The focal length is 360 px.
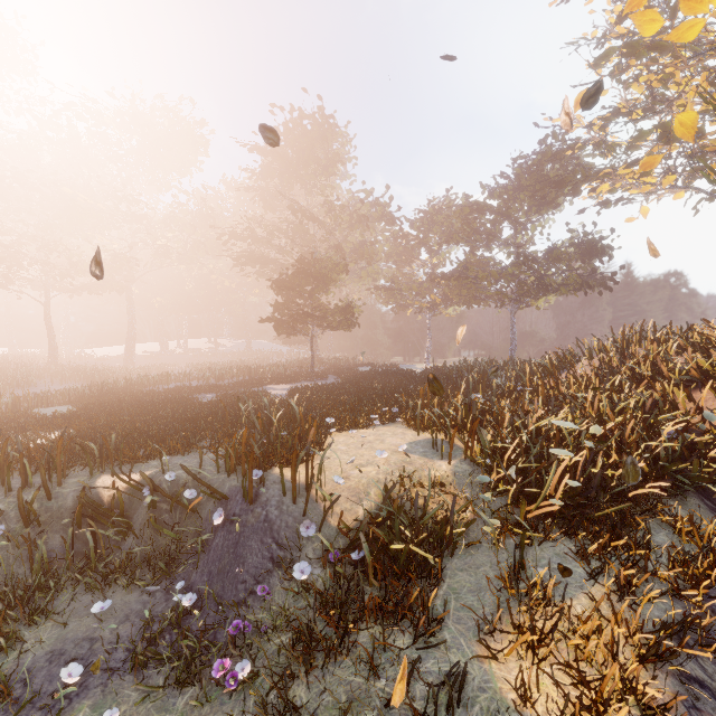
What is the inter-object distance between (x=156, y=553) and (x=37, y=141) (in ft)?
175

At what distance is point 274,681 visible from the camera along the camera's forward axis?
3713mm

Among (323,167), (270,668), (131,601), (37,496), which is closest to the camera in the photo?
(270,668)

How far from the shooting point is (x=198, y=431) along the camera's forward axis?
10328 mm

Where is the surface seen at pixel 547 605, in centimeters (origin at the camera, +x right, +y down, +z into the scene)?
(232, 303, 438)

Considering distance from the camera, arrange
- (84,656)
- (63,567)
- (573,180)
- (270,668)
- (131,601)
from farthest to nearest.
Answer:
(573,180), (63,567), (131,601), (84,656), (270,668)

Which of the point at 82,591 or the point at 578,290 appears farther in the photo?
the point at 578,290

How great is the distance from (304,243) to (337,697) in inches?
1491

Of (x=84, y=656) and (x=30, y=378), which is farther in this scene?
(x=30, y=378)

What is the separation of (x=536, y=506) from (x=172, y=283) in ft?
248

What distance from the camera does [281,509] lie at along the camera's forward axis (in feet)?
19.9

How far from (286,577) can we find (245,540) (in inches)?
37.1

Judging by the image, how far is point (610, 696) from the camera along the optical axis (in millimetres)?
3053

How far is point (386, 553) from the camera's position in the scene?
528 cm

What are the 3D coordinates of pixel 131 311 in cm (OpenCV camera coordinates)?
(-3186, -653, 5034)

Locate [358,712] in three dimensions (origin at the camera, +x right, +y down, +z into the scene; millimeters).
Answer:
(5, 3323, 3359)

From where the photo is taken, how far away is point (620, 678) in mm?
3291

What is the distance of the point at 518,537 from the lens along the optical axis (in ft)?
19.3

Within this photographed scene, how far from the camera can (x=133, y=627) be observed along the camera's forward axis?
16.1 feet

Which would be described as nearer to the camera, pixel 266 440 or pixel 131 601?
pixel 131 601

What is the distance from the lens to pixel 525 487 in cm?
672

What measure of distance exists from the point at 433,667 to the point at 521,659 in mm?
965

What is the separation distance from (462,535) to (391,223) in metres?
38.0
